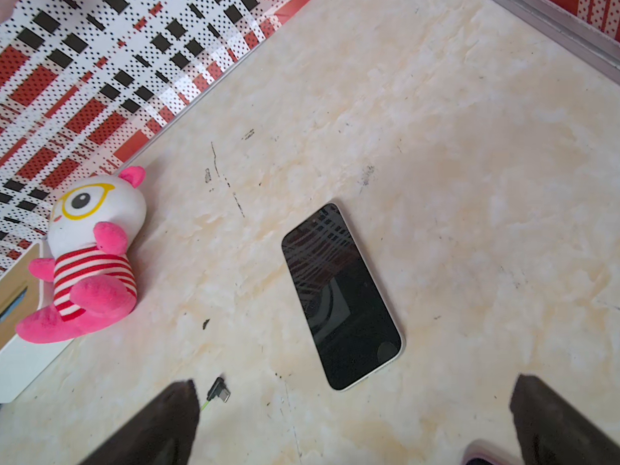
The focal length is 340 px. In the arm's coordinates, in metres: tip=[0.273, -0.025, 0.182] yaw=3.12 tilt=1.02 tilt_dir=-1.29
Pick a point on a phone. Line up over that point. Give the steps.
Phone: pixel (352, 325)
Where the gripper would land: (462, 410)
Offset right in the picture: about -0.079 m
Offset up in the picture: about 0.057 m
Picture right, in the arm's axes = (cos(yaw), sin(yaw)) = (cos(3.12), sin(3.12)) = (-1.000, 0.022)
Picture up, in the arm's axes = (-sin(yaw), cos(yaw)) = (-0.022, -1.000)
Move = offset right * picture right + offset up * picture up = -0.079 * (-1.000, 0.022) + 0.057 * (-0.022, -1.000) = (0.078, -0.059) m
Goal = tip + move = (0.273, -0.025) + (0.078, -0.059) = (0.351, -0.084) m
Distance to move = sqrt(0.078^2 + (-0.059)^2) = 0.098 m
Lined up to begin with (within 0.02 m)? 0.098 >= 0.02, so no
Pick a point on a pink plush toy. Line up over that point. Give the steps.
Pink plush toy: pixel (98, 216)
Where the gripper would land: (462, 410)
Offset right in the picture: about -0.382 m
Offset up in the picture: about 0.185 m
Picture right, in the arm's axes = (cos(yaw), sin(yaw)) = (cos(3.12), sin(3.12)) = (-1.000, 0.022)
Picture up, in the arm's axes = (-sin(yaw), cos(yaw)) = (-0.022, -1.000)
Move = offset right * picture right + offset up * picture up = -0.382 * (-1.000, 0.022) + 0.185 * (-0.022, -1.000) = (0.378, -0.193) m
Goal = tip + move = (0.273, -0.025) + (0.378, -0.193) = (0.651, -0.218) m
Distance to move = sqrt(0.378^2 + (-0.193)^2) = 0.424 m
Lined up to begin with (within 0.02 m)? 0.424 >= 0.02, so no
